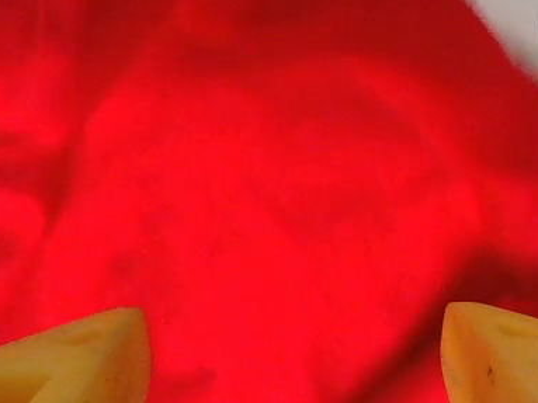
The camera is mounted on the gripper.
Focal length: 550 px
The left/right gap between the gripper fingers and the red cloth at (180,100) measures 3.0 cm left.
From the hand camera's perspective, the red cloth is offset from the gripper centerline by 1.4 cm up.
